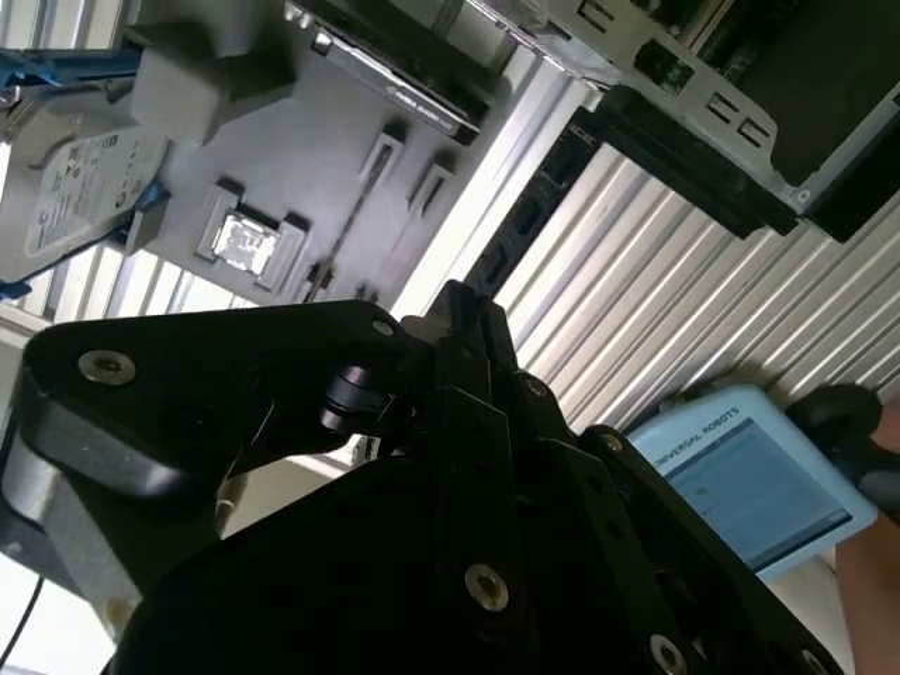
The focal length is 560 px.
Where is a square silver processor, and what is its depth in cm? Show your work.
Position in the image: (245, 245)
Edges: (220, 231), (270, 256)
Size in pixels = sqrt((270 - 220)^2 + (256 - 231)^2) = 56 px
Physical size: about 3.6 cm
Distance = focal length * physical size / size in pixels = 560 * 3.6 / 56 = 36.0 cm
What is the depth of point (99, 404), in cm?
6.6
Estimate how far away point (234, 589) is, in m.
0.058
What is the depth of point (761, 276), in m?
0.401
